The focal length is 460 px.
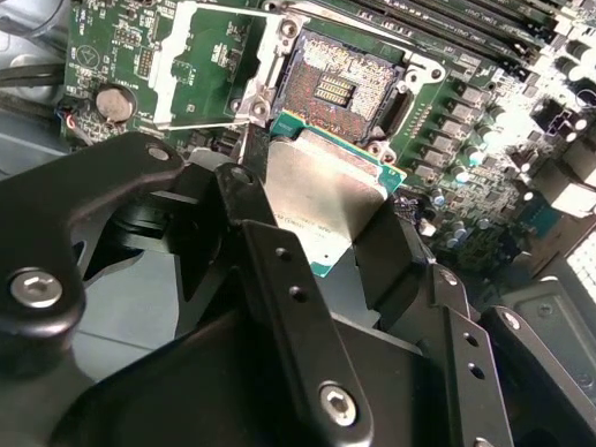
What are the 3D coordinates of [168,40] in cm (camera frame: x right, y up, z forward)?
(-6.8, 9.6, 23.5)

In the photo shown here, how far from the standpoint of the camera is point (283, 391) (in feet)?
0.216

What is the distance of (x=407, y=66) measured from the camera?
0.788ft

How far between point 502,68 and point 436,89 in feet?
0.115

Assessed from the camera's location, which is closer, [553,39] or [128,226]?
[128,226]

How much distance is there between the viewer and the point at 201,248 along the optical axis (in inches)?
4.26

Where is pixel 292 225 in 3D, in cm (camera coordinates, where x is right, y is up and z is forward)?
(-0.2, 0.0, 15.2)

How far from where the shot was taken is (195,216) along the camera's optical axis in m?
0.110

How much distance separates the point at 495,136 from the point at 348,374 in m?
0.229

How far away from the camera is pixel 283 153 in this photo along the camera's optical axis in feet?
0.451

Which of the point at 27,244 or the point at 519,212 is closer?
the point at 27,244

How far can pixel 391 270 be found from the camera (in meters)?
0.133

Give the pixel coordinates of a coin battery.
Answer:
(115, 104)

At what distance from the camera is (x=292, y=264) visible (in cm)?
8.8

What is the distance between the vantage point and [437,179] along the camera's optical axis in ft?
0.933

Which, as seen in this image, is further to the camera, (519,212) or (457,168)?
(519,212)

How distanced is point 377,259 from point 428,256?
1.6 centimetres

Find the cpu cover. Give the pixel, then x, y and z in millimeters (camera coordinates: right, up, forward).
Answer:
(205, 62), at (-50, 87, 242)

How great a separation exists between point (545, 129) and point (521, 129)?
0.012 meters
